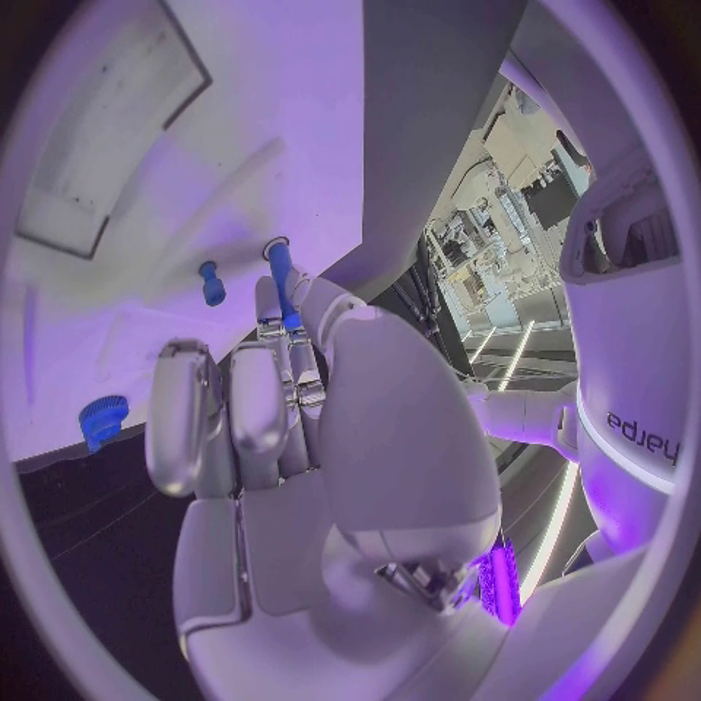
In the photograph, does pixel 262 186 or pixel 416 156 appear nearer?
pixel 262 186

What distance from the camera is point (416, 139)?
126mm

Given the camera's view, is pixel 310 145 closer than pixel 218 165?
No

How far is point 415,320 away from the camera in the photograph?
0.666 meters

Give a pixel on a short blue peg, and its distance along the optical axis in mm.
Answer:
(212, 282), 100 mm

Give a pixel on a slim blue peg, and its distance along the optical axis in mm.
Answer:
(282, 279), 127 mm

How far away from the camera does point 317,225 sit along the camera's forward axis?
6.15 inches

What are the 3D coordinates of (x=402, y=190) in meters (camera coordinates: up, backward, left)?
(0.141, -0.186, -0.065)

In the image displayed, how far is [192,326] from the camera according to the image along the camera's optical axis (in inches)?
5.63

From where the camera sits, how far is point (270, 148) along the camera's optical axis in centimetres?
7.5

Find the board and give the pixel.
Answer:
(111,123)

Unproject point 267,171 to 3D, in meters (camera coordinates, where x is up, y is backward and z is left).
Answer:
(0.076, -0.085, 0.040)

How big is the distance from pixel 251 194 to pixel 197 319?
0.334 feet

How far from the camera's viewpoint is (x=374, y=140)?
10.8 cm

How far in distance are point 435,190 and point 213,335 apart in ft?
1.044

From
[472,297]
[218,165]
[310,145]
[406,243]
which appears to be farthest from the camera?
[472,297]

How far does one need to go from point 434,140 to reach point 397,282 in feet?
1.816

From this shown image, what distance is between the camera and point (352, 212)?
0.562ft

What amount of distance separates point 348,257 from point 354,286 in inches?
5.63

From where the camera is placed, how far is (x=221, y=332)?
190mm
